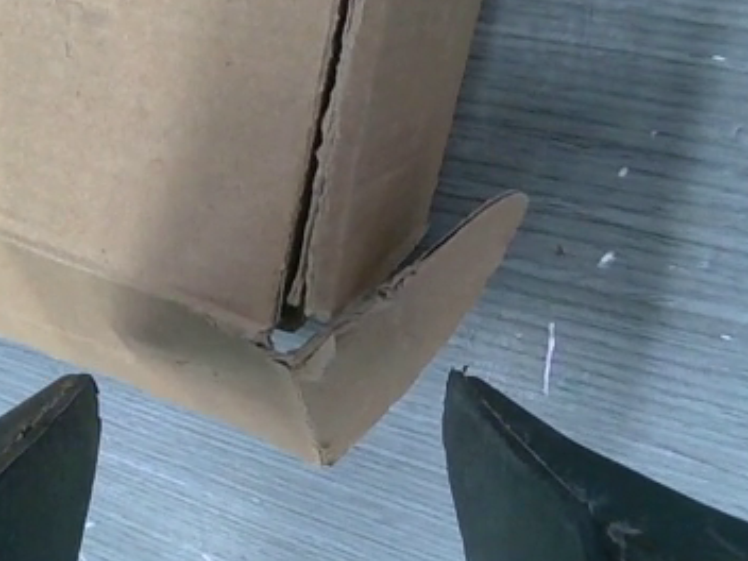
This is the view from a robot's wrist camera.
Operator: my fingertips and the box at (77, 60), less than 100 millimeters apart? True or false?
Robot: true
